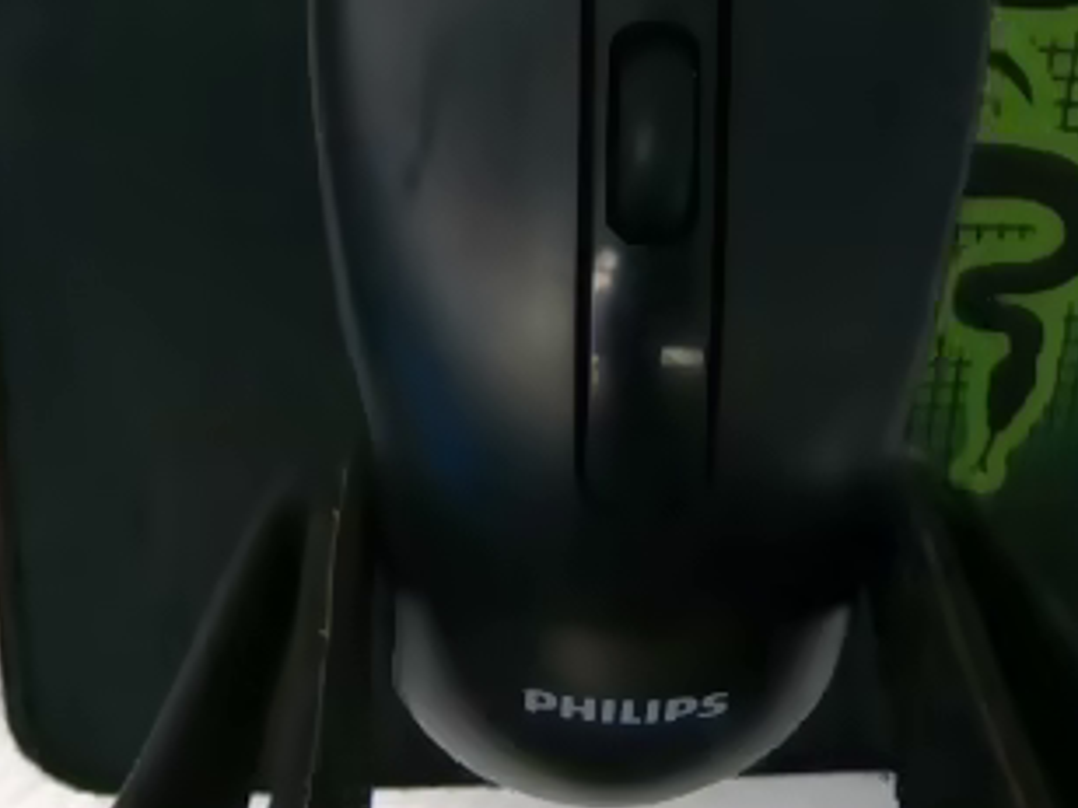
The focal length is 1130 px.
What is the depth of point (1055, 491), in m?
0.194
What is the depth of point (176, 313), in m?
0.168
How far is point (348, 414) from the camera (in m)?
0.176
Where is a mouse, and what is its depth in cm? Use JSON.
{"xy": [649, 96], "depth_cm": 8.8}
